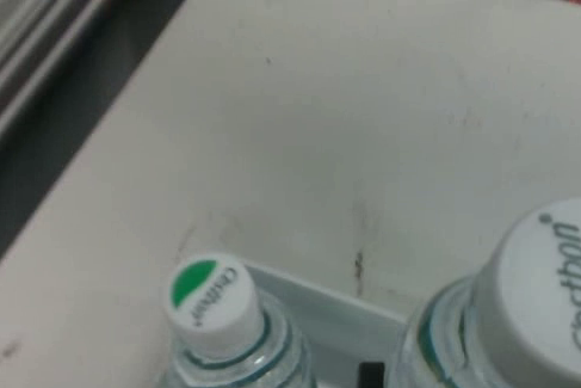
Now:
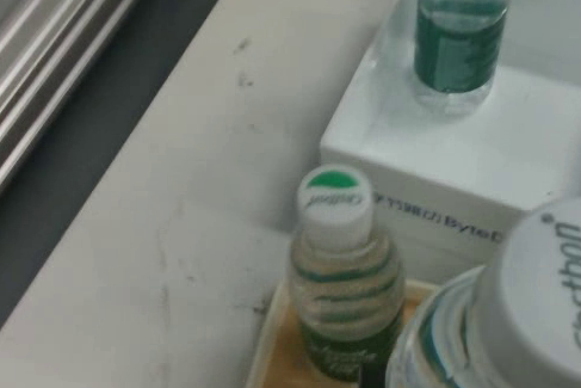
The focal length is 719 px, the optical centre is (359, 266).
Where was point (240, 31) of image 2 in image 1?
[14, 332]
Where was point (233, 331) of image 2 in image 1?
out of view
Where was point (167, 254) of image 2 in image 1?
out of view
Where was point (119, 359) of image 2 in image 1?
out of view
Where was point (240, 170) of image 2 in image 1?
out of view
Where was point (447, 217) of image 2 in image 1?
out of view
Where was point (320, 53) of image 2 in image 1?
[115, 369]
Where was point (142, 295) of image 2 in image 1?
out of view
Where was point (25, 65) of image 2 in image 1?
out of view
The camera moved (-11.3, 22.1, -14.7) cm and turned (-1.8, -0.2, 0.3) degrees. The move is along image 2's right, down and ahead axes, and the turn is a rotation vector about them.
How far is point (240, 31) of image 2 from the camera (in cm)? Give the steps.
In image 1: (14, 332)
Lens distortion: small
Without the rotation = (14, 332) rotated by (1.8, 0.2, -0.3) degrees = (18, 311)
Shift in y = 311 - 31 = 280 px
Pixels from centre = 311 - 266 = 45 px
Depth = (focal length * move down - pixels from centre * move ahead) / shift = (719 * 22.1 - 45 * (-14.7)) / 280 = (15889.9 - (-661.5)) / 280 = 16551.4 / 280 = 59.1 cm
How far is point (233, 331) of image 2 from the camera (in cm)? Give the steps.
In image 1: out of view, so can't triangulate
Depth by eye ≈ 47.9 cm
